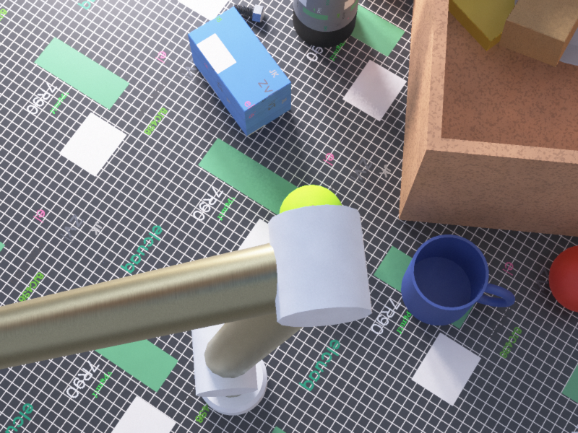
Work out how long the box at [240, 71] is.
approximately 0.131 metres
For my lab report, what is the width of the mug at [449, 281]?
approximately 0.099 metres
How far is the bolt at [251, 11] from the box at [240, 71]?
approximately 0.122 metres
